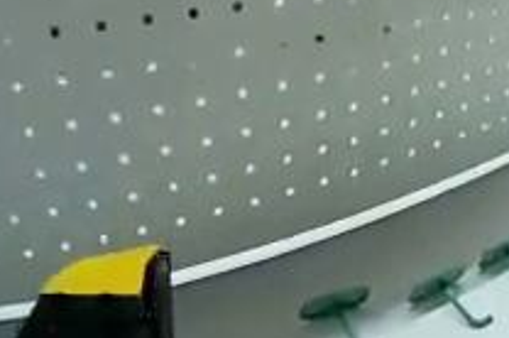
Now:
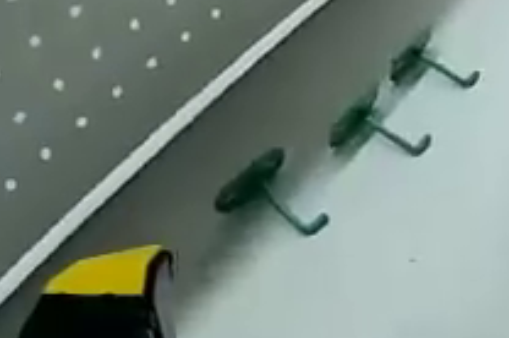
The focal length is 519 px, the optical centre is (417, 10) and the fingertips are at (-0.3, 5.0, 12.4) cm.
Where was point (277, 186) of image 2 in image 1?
[354, 316]
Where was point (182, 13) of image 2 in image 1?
[291, 139]
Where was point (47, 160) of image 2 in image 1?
[179, 225]
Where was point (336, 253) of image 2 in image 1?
out of view
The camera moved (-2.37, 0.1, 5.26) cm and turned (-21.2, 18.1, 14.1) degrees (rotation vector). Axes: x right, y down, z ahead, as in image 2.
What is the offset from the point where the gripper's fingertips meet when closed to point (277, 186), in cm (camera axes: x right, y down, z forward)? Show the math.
Match in image 1: (354, 316)
Lens distortion: too large to triangulate
Estimated depth ≈ 24.8 cm
Right of the camera ≈ -7.2 cm
Down from the camera ≈ 9.0 cm
Offset = (right, down, depth) - fingertips = (-7.2, 9.0, 24.8) - (-0.3, 5.0, 12.4) = (-6.9, 4.0, 12.4) cm
Between the fingers? no
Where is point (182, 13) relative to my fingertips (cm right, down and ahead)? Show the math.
Match in image 1: (291, 139)
Lens distortion: too large to triangulate
Estimated depth ≈ 26.5 cm
Right of the camera ≈ -12.9 cm
Down from the camera ≈ 0.2 cm
Offset = (right, down, depth) - fingertips = (-12.9, 0.2, 26.5) - (-0.3, 5.0, 12.4) = (-12.6, -4.8, 14.1) cm
Between the fingers? no
